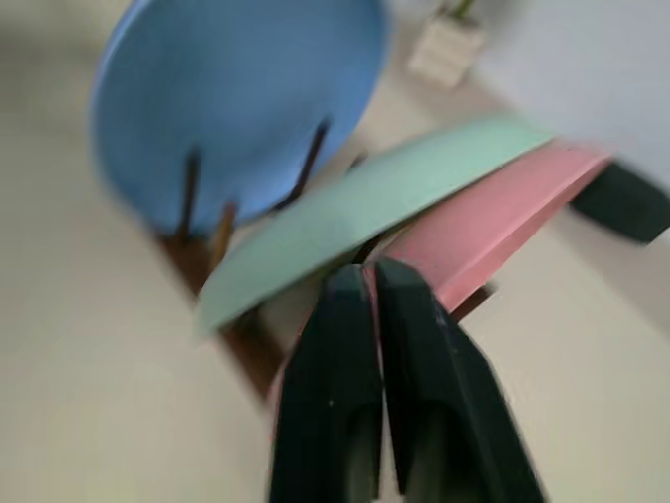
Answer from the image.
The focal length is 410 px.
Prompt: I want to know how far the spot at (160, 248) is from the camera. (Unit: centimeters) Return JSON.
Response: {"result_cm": 29.1}

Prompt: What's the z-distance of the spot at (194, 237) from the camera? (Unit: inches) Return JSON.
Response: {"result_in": 11.7}

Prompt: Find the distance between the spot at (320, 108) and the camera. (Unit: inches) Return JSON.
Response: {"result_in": 11.8}

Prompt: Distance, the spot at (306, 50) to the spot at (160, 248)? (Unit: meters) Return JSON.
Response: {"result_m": 0.166}

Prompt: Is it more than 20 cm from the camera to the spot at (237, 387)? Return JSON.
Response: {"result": true}

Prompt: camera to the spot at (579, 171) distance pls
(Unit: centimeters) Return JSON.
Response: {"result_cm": 13.1}

